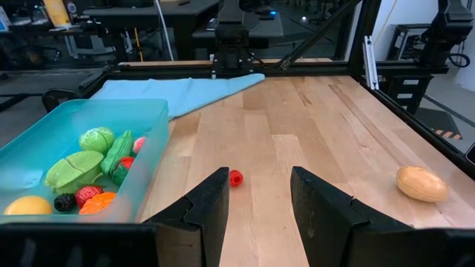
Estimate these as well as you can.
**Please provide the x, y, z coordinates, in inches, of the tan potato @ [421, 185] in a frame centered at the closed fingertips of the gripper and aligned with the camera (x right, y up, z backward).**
(8.8, -1.7, -7.7)

